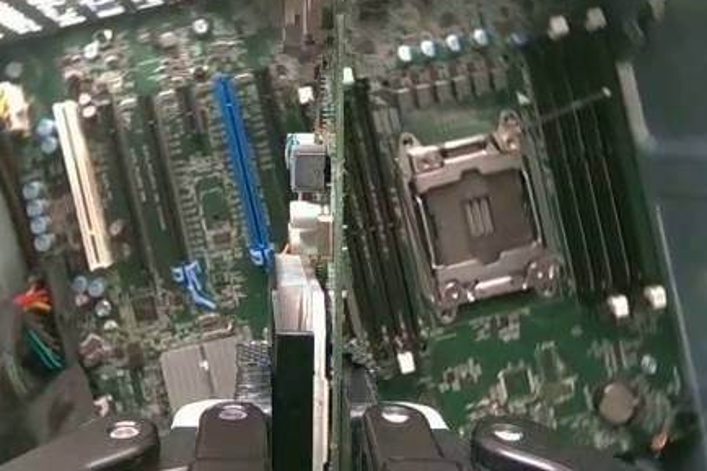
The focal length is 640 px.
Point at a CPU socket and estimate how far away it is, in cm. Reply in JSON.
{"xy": [471, 211], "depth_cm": 33.9}
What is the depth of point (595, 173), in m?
0.340
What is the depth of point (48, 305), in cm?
31.0
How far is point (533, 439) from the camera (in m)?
0.096
